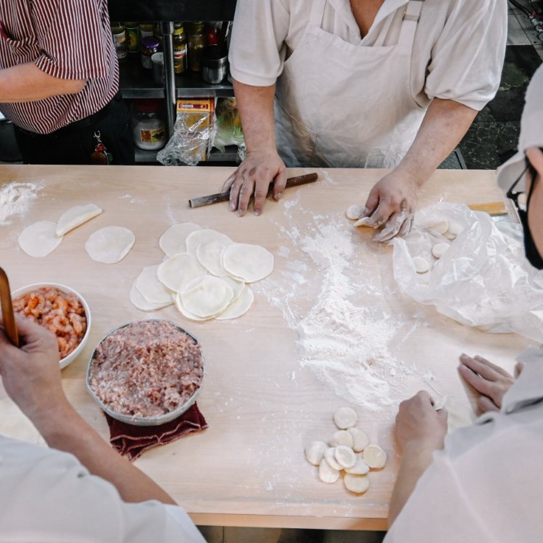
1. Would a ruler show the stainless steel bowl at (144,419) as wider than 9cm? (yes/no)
Yes
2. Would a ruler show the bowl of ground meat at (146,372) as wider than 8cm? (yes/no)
Yes
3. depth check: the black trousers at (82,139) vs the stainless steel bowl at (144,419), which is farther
The black trousers
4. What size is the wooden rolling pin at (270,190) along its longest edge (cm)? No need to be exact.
About 28cm
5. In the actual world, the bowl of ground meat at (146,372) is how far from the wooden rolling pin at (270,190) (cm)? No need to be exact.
About 54cm
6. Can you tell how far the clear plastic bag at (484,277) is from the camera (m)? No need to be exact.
About 1.09m
